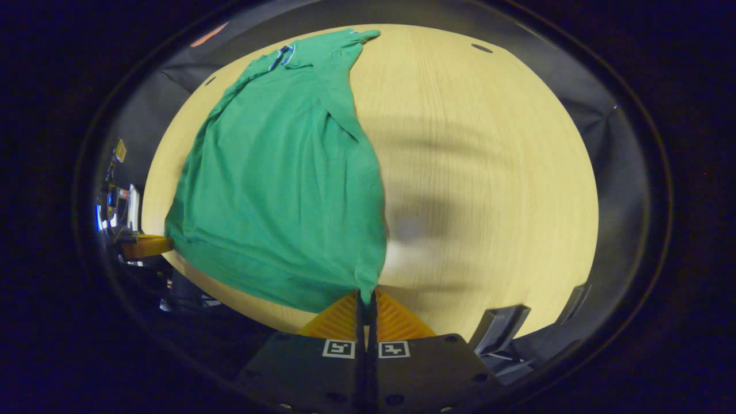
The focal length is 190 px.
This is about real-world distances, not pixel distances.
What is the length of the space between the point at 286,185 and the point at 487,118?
0.229 metres

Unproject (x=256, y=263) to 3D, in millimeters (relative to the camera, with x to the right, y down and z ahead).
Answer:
(-114, 58, 153)

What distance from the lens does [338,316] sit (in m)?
0.096

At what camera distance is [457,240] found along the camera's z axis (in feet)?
0.457

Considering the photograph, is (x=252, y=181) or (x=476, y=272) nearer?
(x=476, y=272)

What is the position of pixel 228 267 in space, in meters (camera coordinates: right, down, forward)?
(-0.162, 0.072, 0.155)

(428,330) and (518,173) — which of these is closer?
(428,330)

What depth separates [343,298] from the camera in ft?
0.400

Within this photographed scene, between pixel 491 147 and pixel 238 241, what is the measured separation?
283mm

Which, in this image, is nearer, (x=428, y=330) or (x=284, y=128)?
(x=428, y=330)

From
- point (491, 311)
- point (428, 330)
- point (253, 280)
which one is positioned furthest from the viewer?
point (253, 280)

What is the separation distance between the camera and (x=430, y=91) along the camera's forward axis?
16.2 centimetres

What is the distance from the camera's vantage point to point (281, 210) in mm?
155

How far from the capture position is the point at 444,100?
0.519ft

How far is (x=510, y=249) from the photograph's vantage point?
131 millimetres

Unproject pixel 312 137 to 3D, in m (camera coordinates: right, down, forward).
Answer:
(-0.054, -0.080, 0.156)

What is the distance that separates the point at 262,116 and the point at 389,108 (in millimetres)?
156

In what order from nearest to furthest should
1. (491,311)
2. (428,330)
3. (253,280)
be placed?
1. (428,330)
2. (491,311)
3. (253,280)

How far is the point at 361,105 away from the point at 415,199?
0.128 m

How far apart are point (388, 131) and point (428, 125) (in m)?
0.040

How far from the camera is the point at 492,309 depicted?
126mm

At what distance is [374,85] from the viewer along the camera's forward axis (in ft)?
0.558

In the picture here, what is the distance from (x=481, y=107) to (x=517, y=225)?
0.155 metres
